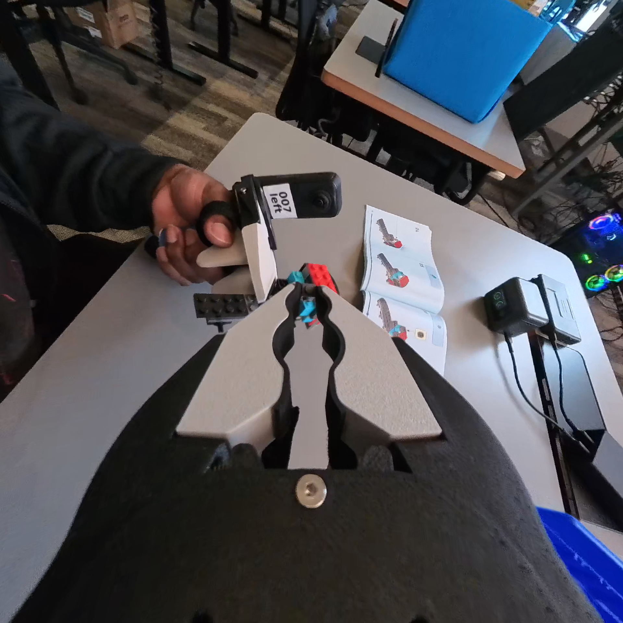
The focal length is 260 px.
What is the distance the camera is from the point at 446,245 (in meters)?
0.488

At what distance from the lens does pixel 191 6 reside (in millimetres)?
2434

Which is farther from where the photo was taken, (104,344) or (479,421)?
(104,344)

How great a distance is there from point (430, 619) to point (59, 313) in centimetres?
40.9

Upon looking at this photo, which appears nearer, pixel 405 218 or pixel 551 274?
pixel 405 218

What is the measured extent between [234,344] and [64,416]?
235 mm

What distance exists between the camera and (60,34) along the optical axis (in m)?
1.453

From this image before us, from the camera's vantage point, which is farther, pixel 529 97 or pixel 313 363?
pixel 529 97

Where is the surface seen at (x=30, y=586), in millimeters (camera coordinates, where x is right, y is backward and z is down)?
(-188, -175, 184)

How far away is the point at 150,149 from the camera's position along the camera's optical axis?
1459mm

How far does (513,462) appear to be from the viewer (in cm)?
32.0

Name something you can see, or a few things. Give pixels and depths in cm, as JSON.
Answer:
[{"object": "open instruction booklet", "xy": [401, 279], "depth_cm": 38.3}, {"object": "grey table", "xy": [101, 387], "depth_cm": 23.7}]

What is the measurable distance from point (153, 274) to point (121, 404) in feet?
0.466

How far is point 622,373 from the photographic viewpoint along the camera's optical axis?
1.735 m

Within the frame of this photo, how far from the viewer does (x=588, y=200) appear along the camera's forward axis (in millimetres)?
2159

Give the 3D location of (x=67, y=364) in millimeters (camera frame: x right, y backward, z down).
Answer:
(-222, -237, 48)

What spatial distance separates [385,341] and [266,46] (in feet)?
11.616

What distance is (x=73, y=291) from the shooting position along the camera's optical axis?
12.93 inches
